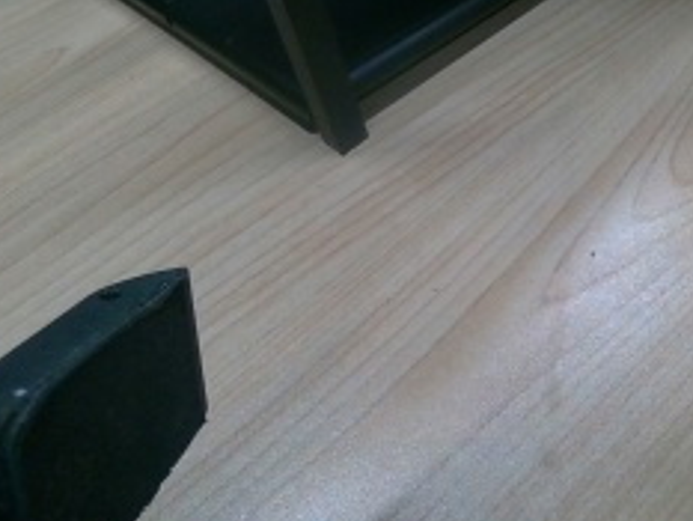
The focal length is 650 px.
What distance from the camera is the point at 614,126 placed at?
0.165 m

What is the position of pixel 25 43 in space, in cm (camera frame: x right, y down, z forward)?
(-13.1, -9.0, 28.9)

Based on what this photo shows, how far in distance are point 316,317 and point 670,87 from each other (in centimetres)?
11.5

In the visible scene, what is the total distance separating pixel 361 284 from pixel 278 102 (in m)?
0.077

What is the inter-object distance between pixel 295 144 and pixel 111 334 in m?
0.127

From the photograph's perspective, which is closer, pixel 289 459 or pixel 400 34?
pixel 289 459

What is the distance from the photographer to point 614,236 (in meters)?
0.143

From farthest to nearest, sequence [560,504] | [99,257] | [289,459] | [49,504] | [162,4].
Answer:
[162,4], [99,257], [289,459], [560,504], [49,504]

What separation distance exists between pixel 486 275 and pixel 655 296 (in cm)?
3.8

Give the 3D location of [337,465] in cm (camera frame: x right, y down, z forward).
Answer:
(-0.1, 4.0, 12.8)

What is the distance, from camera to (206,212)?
18.7 cm

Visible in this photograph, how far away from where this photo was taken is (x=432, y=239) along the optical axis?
158 millimetres

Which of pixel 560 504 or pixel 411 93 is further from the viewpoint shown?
pixel 411 93

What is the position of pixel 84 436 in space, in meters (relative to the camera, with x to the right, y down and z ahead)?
(-0.027, 0.019, 0.073)

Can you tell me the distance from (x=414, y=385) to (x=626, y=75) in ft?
0.367

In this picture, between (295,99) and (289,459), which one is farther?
(295,99)

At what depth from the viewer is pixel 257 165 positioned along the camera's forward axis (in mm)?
195

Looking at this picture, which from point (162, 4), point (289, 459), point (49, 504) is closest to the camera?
point (49, 504)

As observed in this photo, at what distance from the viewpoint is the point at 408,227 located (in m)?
0.162

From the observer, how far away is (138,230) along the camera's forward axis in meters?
0.190

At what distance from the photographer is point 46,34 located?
289 millimetres

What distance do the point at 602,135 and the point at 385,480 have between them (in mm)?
105

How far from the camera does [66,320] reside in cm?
8.3
